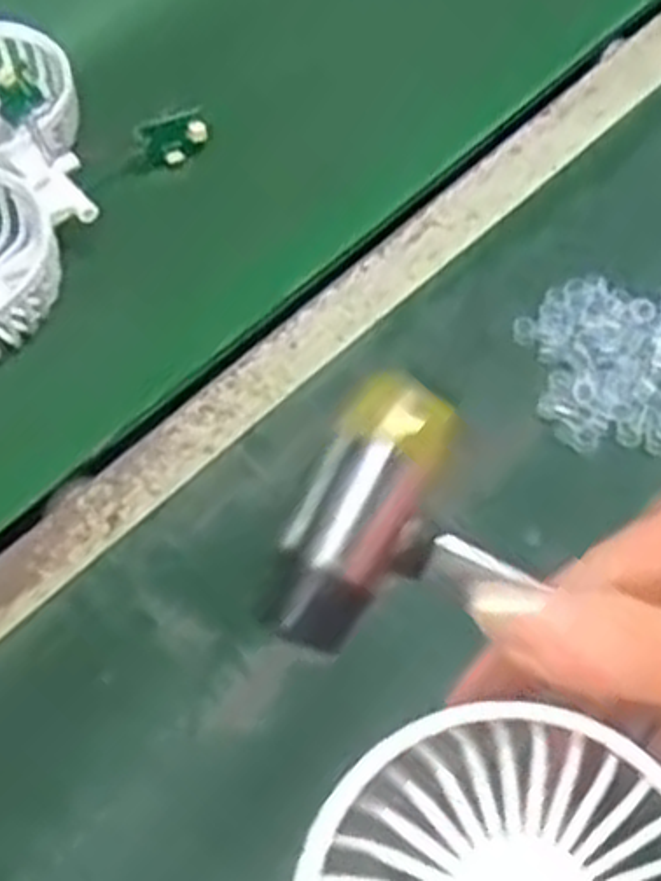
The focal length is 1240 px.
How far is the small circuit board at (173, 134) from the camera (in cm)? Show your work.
Endpoints: (140, 151), (211, 126)
True size ≈ 3.2 cm
Apparent size = √((211 - 140)² + (151 - 126)²) = 75 px
Distance = focal length · true size / apparent size = 1240 · 3.2 / 75 = 52.9 cm
